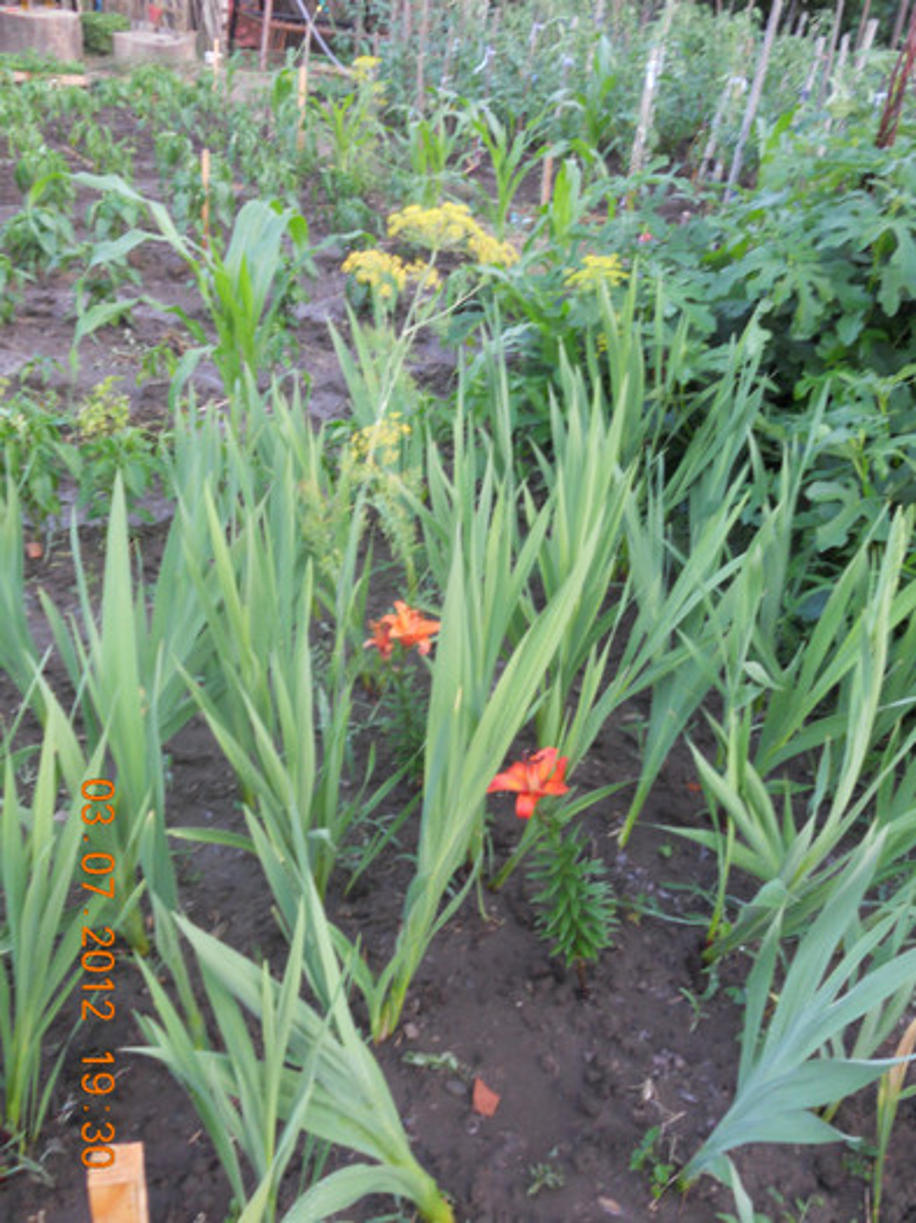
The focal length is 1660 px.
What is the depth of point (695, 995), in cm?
256.7
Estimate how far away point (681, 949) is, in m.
2.636
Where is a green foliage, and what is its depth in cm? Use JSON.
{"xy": [572, 898], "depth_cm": 248.3}
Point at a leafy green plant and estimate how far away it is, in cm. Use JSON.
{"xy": [134, 695], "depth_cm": 231.9}
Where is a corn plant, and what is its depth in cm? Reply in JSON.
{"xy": [220, 280], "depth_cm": 347.2}
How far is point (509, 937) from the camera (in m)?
2.628
